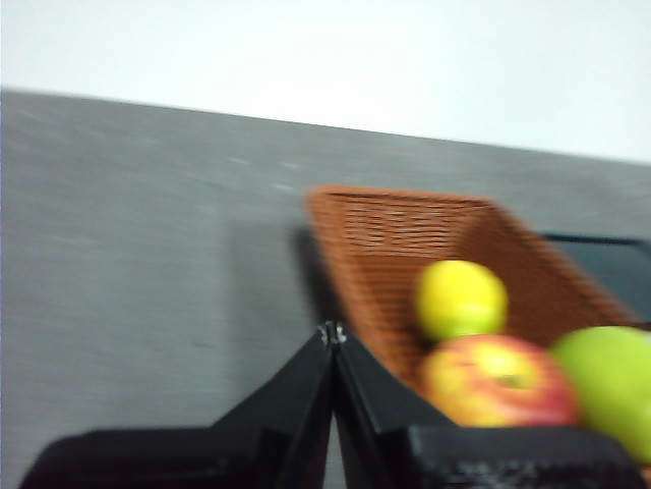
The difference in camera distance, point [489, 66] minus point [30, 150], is 30.6 centimetres.
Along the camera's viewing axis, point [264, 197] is 49.5 centimetres out.
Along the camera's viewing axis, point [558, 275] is 35.1 centimetres out.
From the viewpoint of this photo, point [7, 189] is 40.6 centimetres away.
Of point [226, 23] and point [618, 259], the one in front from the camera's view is point [618, 259].
